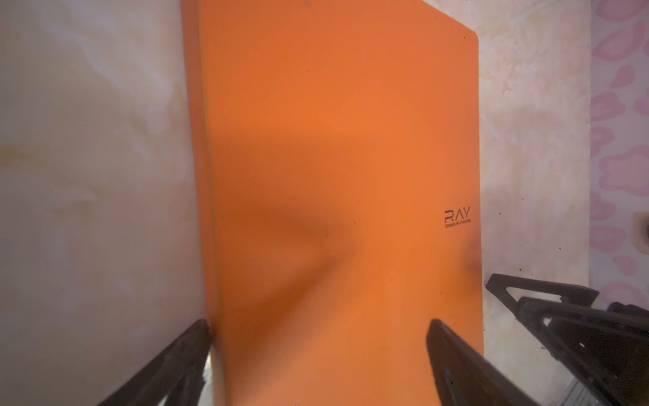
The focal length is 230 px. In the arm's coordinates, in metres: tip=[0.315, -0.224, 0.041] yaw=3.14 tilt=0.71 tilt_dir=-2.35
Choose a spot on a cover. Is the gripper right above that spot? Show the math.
Cover: pixel (334, 158)
Going straight down, the gripper lands at: (296, 317)
Gap right in the picture ≈ 0.021 m
Gap up in the picture ≈ 0.073 m
Picture right, in the arm's axes = (cos(yaw), sin(yaw)) = (cos(3.14), sin(3.14)) = (-1.000, 0.002)
Picture up, in the arm's axes = (-sin(yaw), cos(yaw)) = (-0.002, -1.000)
Move = gap right × picture right + gap up × picture up = 0.021 × (-1.000, 0.002) + 0.073 × (-0.002, -1.000) = (-0.021, -0.073) m
Goal = tip + move = (0.315, -0.224) + (-0.021, -0.073) = (0.294, -0.297) m
Distance to move = √((-0.021)² + (-0.073)²) = 0.076 m
Lined up (within 0.02 m)? 0.076 ≥ 0.02, so no
